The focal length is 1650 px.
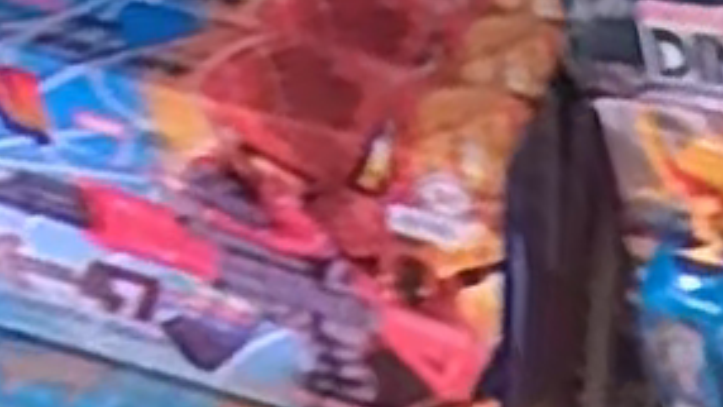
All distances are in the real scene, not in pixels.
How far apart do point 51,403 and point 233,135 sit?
0.758ft

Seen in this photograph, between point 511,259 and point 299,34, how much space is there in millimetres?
129

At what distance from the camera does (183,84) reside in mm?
684

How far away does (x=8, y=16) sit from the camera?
0.714m

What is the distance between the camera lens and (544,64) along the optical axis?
67.9 cm

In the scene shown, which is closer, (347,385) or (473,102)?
(473,102)

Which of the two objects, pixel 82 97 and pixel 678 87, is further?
pixel 82 97

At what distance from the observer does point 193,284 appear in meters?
0.764

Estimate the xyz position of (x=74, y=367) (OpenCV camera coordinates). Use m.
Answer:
(-0.145, 0.083, 0.850)

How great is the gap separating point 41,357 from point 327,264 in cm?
20.8

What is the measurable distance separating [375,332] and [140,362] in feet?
0.490

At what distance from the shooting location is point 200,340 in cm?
79.1

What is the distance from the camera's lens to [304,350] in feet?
2.505

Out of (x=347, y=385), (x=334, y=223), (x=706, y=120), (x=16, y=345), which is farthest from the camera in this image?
(x=16, y=345)

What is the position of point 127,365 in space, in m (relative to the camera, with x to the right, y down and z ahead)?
(-0.115, 0.080, 0.826)

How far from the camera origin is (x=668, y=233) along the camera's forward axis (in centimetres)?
64.4

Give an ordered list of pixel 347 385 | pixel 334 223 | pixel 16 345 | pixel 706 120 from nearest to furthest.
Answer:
pixel 706 120 < pixel 334 223 < pixel 347 385 < pixel 16 345

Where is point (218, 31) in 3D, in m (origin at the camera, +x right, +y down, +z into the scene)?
(-0.060, -0.072, 0.698)

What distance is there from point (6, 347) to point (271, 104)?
255mm

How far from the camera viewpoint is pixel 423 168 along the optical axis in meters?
0.651

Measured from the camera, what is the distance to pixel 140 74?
0.690 m

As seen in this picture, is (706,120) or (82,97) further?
(82,97)

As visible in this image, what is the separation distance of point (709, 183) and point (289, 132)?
6.63 inches
